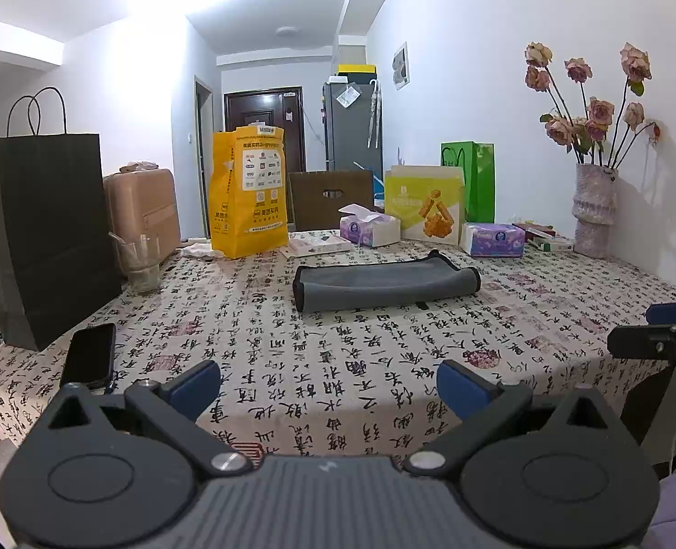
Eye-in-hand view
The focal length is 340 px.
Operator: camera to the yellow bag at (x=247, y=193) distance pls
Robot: Close to 74.3 centimeters.
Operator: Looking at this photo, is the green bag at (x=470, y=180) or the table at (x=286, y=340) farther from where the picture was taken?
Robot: My answer is the green bag.
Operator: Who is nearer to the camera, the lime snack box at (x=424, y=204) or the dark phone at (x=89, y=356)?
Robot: That's the dark phone.
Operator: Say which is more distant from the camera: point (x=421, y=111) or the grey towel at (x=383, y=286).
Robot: The more distant is point (x=421, y=111).
